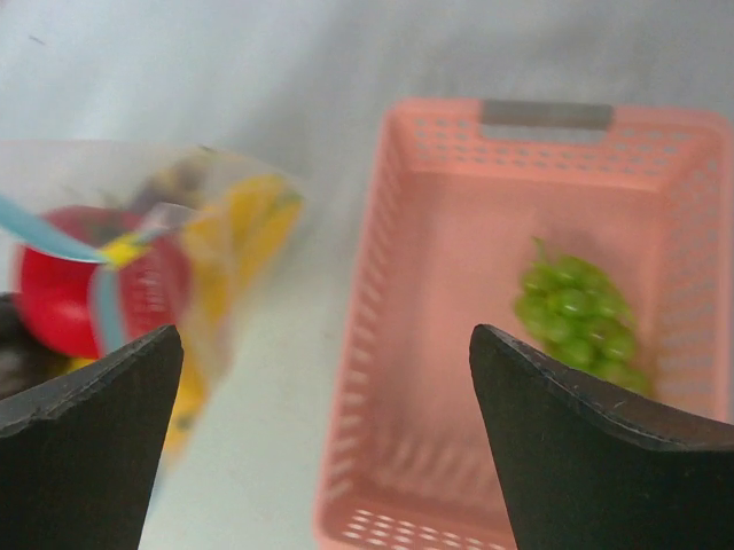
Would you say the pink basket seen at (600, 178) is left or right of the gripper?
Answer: Looks like right.
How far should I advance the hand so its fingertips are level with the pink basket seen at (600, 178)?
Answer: The pink basket seen at (600, 178): 21.0 cm.
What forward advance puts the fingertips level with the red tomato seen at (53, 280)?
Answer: Roughly 6.2 cm ahead of the tips.
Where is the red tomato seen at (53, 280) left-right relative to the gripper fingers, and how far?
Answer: Looks like 12.7 cm to the left.
